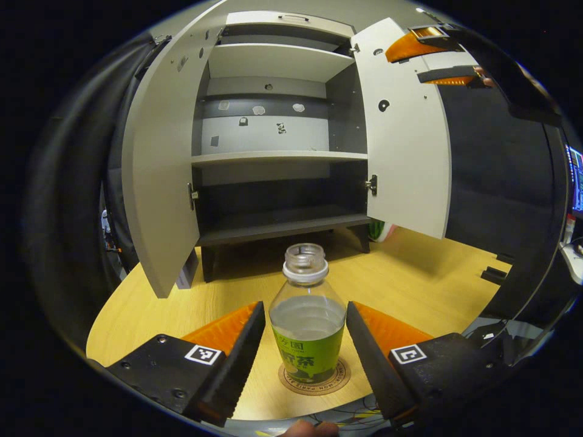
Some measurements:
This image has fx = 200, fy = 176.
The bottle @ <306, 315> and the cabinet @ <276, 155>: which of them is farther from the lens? cabinet
